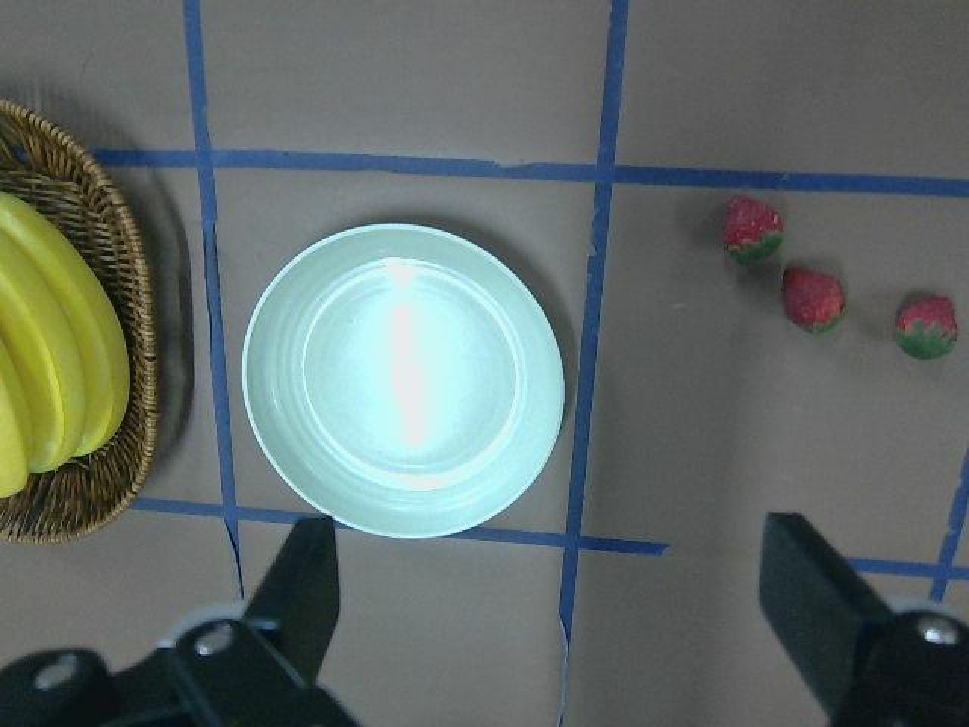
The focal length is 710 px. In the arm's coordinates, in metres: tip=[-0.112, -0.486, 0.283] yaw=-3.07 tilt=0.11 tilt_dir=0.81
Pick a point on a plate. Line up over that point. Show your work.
Plate: at (405, 385)
Going straight down, the gripper lands at: (563, 297)
Offset right in the image: about -0.098 m
Offset up in the image: about -0.054 m
Image right, in the arm's axes = (cos(yaw), sin(yaw)) = (cos(-3.07), sin(-3.07)) = (-0.997, -0.072)
Image up, in the arm's axes = (-sin(yaw), cos(yaw)) = (0.072, -0.997)
Move = offset right * image right + offset up * image up = -0.098 * (-0.997, -0.072) + (-0.054) * (0.072, -0.997) = (0.094, 0.061) m
Target = tip + move = (-0.112, -0.486) + (0.094, 0.061) = (-0.018, -0.425) m
Distance to move = sqrt(0.094^2 + 0.061^2) = 0.112 m
Lined up before the move (within 0.02 m)? 0.112 >= 0.02, so no
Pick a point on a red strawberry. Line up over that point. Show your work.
Red strawberry: at (754, 226)
Going straight down, the gripper lands at: (563, 297)
Offset right in the image: about 0.102 m
Offset up in the image: about 0.043 m
Image right, in the arm's axes = (cos(yaw), sin(yaw)) = (cos(-3.07), sin(-3.07)) = (-0.997, -0.072)
Image up, in the arm's axes = (-sin(yaw), cos(yaw)) = (0.072, -0.997)
Move = offset right * image right + offset up * image up = 0.102 * (-0.997, -0.072) + 0.043 * (0.072, -0.997) = (-0.099, -0.050) m
Target = tip + move = (-0.112, -0.486) + (-0.099, -0.050) = (-0.211, -0.536) m
Distance to move = sqrt((-0.099)^2 + (-0.050)^2) = 0.111 m
Lined up before the move (within 0.02 m)? 0.111 >= 0.02, so no
